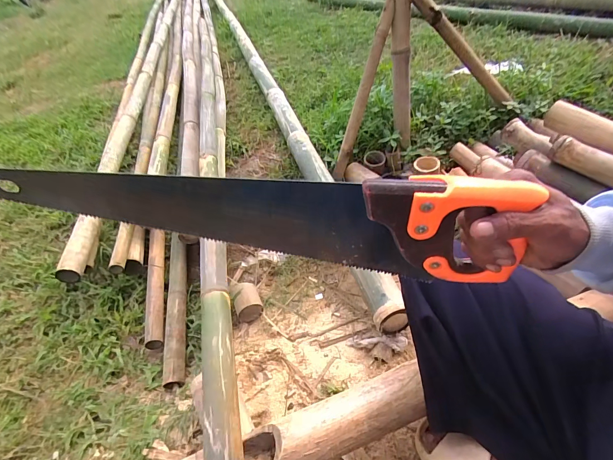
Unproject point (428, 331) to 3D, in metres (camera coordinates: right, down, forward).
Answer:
(0.208, 0.173, 0.538)

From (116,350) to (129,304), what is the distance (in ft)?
0.477

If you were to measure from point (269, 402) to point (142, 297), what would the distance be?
1.716 ft

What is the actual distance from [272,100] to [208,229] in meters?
1.252

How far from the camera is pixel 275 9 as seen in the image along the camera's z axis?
244.3cm

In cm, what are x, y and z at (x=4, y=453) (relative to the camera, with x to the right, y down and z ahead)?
(-62.8, 46.8, 69.4)

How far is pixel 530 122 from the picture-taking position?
3.598ft

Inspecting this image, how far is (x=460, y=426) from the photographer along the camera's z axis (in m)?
0.493

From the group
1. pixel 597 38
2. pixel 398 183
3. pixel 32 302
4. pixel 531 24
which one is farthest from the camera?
pixel 531 24

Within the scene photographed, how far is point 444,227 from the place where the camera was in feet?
0.933

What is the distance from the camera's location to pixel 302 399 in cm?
67.8

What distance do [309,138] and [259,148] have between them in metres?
0.238

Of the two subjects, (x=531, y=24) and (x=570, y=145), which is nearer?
(x=570, y=145)

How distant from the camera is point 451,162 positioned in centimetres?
107.9

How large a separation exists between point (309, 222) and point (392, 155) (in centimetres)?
88.8

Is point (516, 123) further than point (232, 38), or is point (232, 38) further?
point (232, 38)

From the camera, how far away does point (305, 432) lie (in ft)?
1.633

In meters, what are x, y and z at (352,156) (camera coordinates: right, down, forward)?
(0.166, -0.257, 1.176)

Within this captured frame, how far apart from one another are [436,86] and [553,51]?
0.545 metres

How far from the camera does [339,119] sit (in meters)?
1.199

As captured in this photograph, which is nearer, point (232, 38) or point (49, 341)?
point (49, 341)

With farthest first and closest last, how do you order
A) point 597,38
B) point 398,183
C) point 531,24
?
point 531,24, point 597,38, point 398,183

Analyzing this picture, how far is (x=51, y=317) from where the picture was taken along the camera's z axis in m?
0.967
